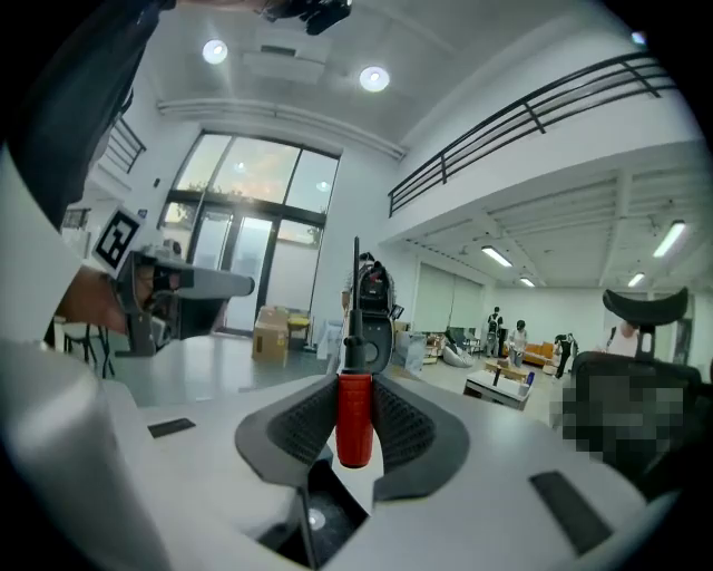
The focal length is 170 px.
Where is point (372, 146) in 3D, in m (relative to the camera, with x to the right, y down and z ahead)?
(0.397, -3.358, 3.238)

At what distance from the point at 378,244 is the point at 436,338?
2.917 meters

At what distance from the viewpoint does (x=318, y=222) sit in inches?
128.25

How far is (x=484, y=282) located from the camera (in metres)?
4.829

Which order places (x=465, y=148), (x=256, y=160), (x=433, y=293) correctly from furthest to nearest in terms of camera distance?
(x=433, y=293), (x=256, y=160), (x=465, y=148)

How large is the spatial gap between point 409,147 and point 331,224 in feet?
8.894

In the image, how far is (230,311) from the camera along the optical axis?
2.759 metres

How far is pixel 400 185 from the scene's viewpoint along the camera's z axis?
3156 millimetres

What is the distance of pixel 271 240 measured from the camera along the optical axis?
2981 millimetres

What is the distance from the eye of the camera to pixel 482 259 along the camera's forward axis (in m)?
3.607

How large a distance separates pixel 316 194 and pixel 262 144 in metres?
1.827

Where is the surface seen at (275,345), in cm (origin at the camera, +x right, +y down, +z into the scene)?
(-120.6, 84.0, 232.5)

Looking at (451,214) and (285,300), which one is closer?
(451,214)

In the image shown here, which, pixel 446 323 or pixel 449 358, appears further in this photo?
pixel 446 323

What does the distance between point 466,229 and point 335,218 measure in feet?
8.062

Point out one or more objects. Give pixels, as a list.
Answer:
- screwdriver (353, 419)

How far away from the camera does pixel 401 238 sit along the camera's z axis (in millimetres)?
3052

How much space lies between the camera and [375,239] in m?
3.488
